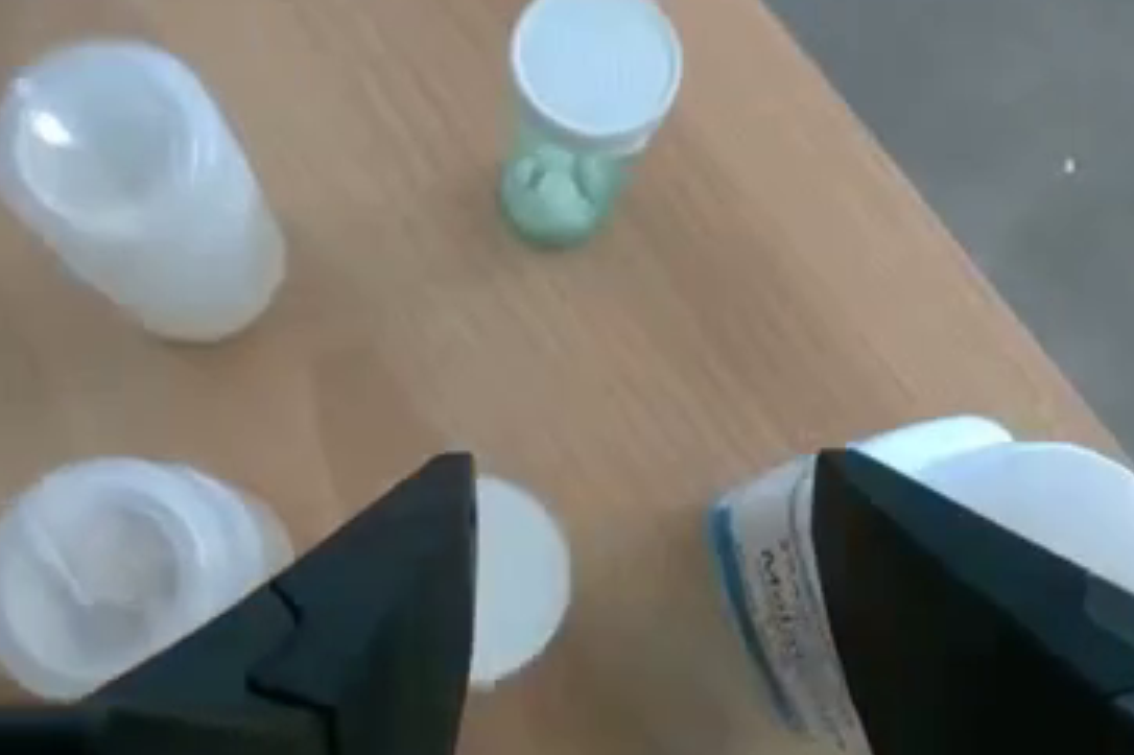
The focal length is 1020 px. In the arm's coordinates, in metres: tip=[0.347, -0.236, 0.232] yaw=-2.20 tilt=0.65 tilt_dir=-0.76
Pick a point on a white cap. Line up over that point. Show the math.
White cap: at (596, 51)
Spot straight below the gripper: (573, 550)
Error right in the picture ≈ -0.004 m
Error up in the picture ≈ 0.070 m
Picture right, in the arm's axes = (cos(yaw), sin(yaw)) = (cos(-2.20), sin(-2.20)) = (-0.589, -0.808)
Picture up, in the arm's axes = (-sin(yaw), cos(yaw)) = (0.808, -0.589)
Move = error right * picture right + error up * picture up = -0.004 * (-0.589, -0.808) + 0.070 * (0.808, -0.589) = (0.059, -0.038) m
Goal = tip + move = (0.347, -0.236) + (0.059, -0.038) = (0.406, -0.274) m
Length of the move = sqrt(0.059^2 + (-0.038)^2) = 0.070 m
Lined up before moving (within 0.02 m)? 0.070 >= 0.02, so no
